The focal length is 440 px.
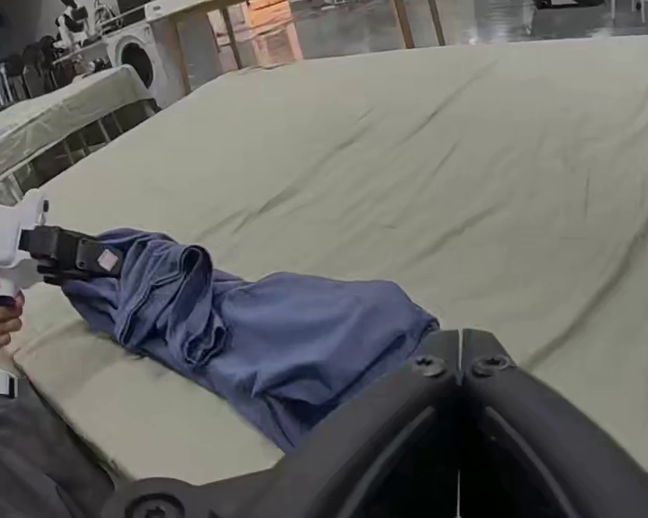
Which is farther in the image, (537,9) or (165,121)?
(537,9)

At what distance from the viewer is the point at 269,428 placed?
1.065 ft

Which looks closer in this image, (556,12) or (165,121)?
(165,121)

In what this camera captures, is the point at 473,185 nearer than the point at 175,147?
Yes

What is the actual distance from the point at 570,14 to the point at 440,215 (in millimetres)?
3431

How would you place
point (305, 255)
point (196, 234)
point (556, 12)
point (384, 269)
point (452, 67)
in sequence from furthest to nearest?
point (556, 12) > point (452, 67) > point (196, 234) > point (305, 255) > point (384, 269)

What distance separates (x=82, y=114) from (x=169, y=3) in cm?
115.4

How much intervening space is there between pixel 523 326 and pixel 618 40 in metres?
0.904

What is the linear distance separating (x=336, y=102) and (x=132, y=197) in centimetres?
46.3

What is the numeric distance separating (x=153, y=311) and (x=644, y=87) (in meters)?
0.778

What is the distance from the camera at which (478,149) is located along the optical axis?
56.4cm

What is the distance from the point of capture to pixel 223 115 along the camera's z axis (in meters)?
1.084

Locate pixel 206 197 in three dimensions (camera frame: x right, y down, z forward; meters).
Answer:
(-0.189, -0.089, 0.698)

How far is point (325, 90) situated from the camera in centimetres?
100.8

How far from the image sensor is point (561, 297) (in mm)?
332

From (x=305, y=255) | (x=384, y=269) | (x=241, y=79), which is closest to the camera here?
(x=384, y=269)

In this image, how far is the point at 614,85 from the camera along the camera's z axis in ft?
1.957

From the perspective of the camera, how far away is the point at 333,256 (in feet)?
1.574

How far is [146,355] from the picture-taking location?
0.442 metres

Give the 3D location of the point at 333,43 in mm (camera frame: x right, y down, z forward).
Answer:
(17, -2084, 4003)

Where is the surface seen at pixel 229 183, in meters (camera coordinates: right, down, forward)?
(-0.157, -0.116, 0.717)

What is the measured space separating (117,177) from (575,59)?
3.410ft

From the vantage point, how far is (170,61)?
8.804 ft
